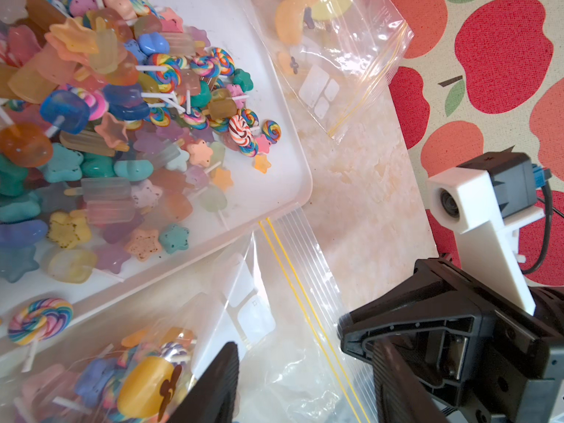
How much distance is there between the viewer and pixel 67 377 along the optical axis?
0.514 ft

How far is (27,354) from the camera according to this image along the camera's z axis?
148 mm

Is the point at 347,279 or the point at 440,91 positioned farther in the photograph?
the point at 440,91

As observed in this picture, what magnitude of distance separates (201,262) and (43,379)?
11.1cm

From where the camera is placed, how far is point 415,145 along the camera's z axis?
583mm

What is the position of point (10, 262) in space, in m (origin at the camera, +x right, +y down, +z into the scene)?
(-0.155, 0.028, 0.156)

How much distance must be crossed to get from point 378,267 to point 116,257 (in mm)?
348

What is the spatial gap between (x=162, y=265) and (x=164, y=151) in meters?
0.09

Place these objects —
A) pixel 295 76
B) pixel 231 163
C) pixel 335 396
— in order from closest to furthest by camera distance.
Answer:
pixel 231 163, pixel 335 396, pixel 295 76

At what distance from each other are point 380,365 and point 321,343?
0.23 metres

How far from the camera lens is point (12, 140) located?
147 mm

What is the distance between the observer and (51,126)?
0.16 metres

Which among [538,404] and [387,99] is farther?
[387,99]

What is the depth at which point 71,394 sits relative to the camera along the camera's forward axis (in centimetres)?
15.1

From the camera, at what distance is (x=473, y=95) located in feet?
1.55

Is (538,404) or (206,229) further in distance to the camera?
(206,229)

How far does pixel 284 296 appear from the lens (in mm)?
277

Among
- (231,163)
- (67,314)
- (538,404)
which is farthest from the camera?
(231,163)

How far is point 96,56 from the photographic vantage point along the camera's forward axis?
0.527 feet

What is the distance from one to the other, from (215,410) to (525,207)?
166 millimetres

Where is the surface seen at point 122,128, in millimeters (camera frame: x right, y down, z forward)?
(-111, -54, 184)

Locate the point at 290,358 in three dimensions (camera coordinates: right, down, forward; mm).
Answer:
(11, 149, 269)

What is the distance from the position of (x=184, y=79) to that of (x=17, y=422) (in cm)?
23.1
